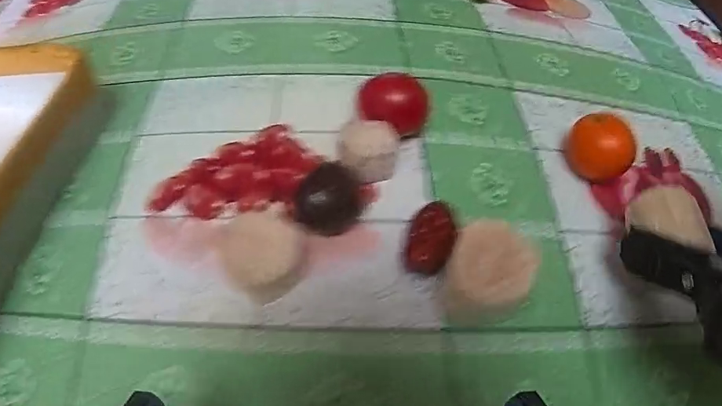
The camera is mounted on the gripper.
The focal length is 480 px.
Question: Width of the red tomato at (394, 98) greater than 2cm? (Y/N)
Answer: Y

